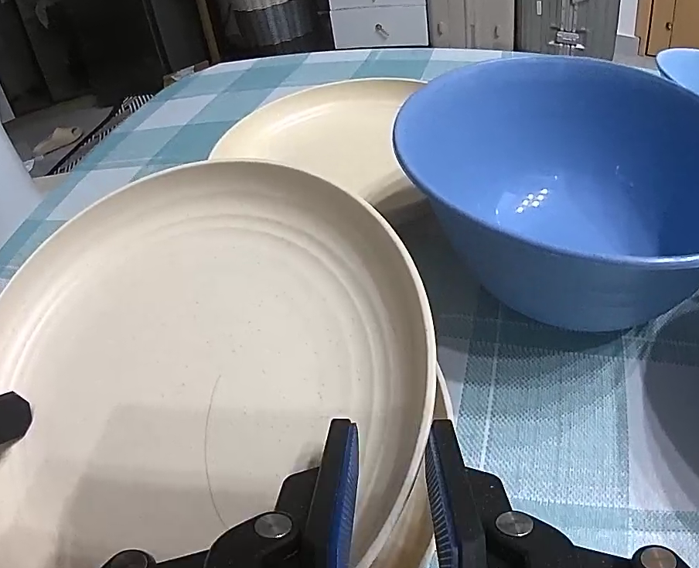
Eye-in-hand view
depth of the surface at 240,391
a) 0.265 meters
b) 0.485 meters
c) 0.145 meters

c

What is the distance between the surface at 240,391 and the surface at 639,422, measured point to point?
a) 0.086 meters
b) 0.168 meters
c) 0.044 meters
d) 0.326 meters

b

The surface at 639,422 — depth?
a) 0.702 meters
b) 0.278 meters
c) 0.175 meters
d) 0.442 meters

c

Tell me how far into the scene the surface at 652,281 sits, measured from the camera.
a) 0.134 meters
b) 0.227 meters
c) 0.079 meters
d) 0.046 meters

a

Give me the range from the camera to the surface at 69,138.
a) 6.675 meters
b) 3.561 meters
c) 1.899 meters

c

